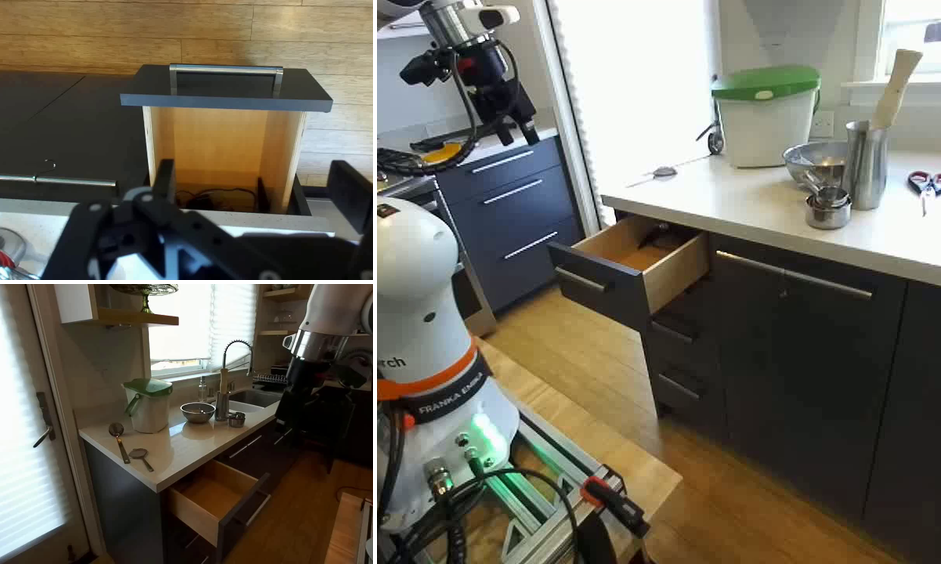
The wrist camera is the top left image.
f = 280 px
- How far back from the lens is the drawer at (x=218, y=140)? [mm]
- 580mm
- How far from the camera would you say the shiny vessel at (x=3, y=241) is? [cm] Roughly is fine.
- 54cm
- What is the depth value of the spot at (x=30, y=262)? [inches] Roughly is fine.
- 23in
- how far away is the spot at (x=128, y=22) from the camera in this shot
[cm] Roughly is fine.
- 123cm
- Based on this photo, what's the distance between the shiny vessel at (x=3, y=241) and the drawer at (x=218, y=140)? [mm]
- 444mm
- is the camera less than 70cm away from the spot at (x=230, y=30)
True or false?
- false
